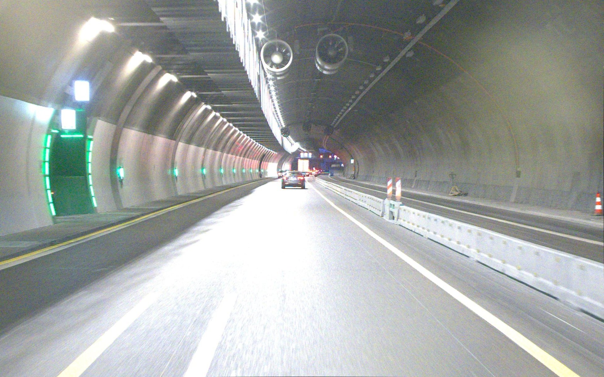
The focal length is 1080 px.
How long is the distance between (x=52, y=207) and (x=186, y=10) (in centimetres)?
610

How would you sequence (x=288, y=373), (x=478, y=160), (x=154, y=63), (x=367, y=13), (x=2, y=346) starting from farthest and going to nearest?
1. (x=478, y=160)
2. (x=367, y=13)
3. (x=154, y=63)
4. (x=2, y=346)
5. (x=288, y=373)

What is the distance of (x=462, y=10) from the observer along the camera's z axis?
3973 centimetres

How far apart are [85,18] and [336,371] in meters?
18.0

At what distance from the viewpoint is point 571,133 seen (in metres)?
40.7

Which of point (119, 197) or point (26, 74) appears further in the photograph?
point (119, 197)

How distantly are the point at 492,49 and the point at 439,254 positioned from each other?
2561 cm

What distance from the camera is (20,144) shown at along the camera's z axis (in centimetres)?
2444

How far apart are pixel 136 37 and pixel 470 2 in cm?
1321

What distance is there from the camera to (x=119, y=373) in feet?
26.1

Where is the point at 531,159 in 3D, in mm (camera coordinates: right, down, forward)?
(10415, -1147, 48515)

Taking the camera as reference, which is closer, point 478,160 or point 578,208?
point 578,208

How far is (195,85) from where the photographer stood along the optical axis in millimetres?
48866

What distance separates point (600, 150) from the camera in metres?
37.4

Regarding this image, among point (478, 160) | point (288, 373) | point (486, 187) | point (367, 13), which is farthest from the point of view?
point (478, 160)

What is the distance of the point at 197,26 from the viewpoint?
2863 cm

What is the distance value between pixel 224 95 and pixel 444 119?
19291 millimetres

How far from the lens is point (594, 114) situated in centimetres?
3708

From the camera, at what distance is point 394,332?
1007 cm

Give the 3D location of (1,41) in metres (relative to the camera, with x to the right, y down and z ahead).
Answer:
(-5.62, -2.68, 20.30)

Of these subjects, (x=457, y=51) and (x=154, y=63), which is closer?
(x=154, y=63)

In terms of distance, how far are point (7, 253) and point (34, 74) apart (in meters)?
7.04

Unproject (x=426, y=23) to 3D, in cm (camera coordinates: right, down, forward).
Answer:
(535, -677, 4560)
